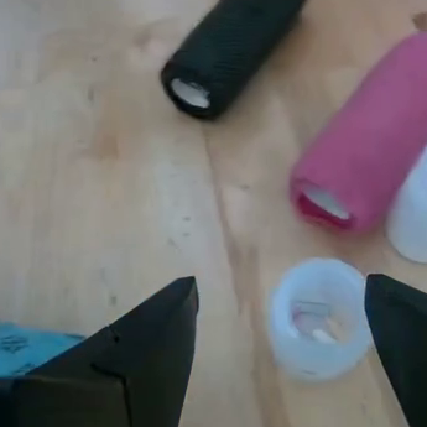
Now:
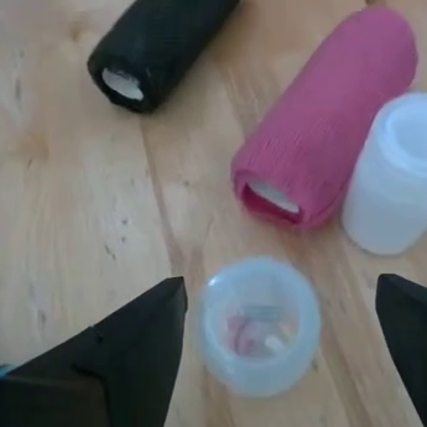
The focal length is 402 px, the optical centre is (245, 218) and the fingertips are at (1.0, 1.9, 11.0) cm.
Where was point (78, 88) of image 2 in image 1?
[145, 94]
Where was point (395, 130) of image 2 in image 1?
out of view
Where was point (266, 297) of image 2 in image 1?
[317, 294]
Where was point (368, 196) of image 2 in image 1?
[415, 209]
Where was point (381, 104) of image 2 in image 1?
out of view
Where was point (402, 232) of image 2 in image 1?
out of view
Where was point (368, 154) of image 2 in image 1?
[419, 172]
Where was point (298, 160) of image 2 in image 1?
[353, 172]
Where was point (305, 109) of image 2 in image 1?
[360, 126]
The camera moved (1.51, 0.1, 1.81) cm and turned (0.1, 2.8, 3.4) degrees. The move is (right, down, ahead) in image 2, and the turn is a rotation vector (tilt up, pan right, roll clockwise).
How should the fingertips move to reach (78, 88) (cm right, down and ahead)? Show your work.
Match in image 1: (145, 94)
Lens distortion: small
Without the rotation = (145, 94) rotated by (-0.1, -2.8, -3.4) degrees = (117, 100)
Parallax in x = 117 - 78 = 39 px
Pixels from centre = 117 - 245 = -128 px
Depth = (focal length · move right - pixels from centre · move ahead) / parallax = (402 · 1.51 - (-128) · 1.81) / 39 = (607.02 - (-231.68)) / 39 = 838.7 / 39 = 21.5 cm
Right of the camera = (x - centre x) · depth / focal length = (78 - 245) · 21.5 / 402 = -8.9 cm
Down from the camera = (y - centre y) · depth / focal length = (88 - 218) · 21.5 / 402 = -7.0 cm
Offset = (right, down, depth) - fingertips = (-8.9, -7.0, 21.5) - (1.0, 1.9, 11.0) = (-9.9, -8.9, 10.5) cm
Would the fingertips close on that exact spot? no
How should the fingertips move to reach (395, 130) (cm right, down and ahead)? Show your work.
Match in image 1: out of view, so can't triangulate
Estimated depth ≈ 11.9 cm
Right of the camera = (x - centre x) · depth / focal length = (395 - 245) · 11.9 / 402 = 4.4 cm
Down from the camera = (y - centre y) · depth / focal length = (130 - 218) · 11.9 / 402 = -2.6 cm
Offset = (right, down, depth) - fingertips = (4.4, -2.6, 11.9) - (1.0, 1.9, 11.0) = (3.4, -4.5, 0.9) cm
Would the fingertips close on that exact spot? no
